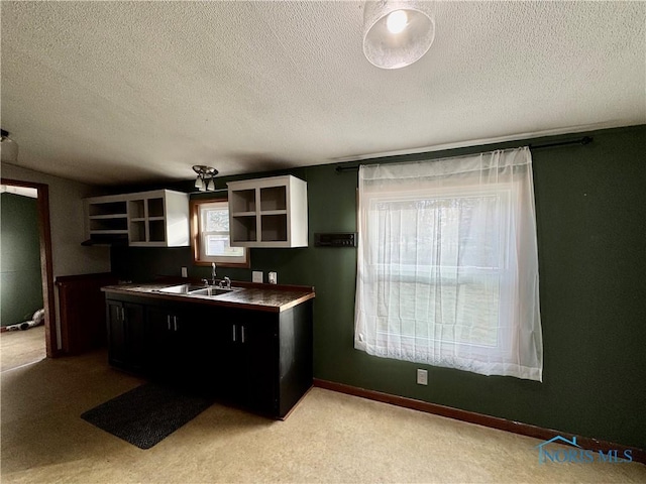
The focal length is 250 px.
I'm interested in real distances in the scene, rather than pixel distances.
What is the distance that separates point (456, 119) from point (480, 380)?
2.02 meters

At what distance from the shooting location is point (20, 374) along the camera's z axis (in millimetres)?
2857

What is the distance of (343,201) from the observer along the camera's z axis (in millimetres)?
2514

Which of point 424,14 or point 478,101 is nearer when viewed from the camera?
point 424,14

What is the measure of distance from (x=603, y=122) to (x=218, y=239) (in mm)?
3625

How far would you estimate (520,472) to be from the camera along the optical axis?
5.35ft

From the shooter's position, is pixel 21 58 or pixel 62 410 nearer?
pixel 21 58

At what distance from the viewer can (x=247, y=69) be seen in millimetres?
1227

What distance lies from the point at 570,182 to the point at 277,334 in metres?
2.49

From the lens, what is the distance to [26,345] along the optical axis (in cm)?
368

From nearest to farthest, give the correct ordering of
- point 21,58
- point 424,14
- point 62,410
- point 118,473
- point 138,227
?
point 424,14, point 21,58, point 118,473, point 62,410, point 138,227

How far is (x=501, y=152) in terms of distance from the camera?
1.93 m

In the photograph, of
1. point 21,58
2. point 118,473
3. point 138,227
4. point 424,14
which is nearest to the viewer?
point 424,14

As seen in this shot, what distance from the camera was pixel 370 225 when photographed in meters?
2.34

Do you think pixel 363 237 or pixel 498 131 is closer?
pixel 498 131

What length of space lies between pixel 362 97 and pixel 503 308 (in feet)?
6.01

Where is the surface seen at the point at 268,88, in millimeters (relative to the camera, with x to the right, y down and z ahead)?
(-293, -835, 1374)

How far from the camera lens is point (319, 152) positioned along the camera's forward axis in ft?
7.55

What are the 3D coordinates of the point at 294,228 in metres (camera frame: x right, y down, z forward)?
(-0.28, -0.13, 2.44)

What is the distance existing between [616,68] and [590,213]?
101 centimetres

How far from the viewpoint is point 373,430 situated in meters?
2.01

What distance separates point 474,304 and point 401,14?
6.47 feet

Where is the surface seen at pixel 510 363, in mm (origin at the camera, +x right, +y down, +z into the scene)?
(1423, 924, 1924)
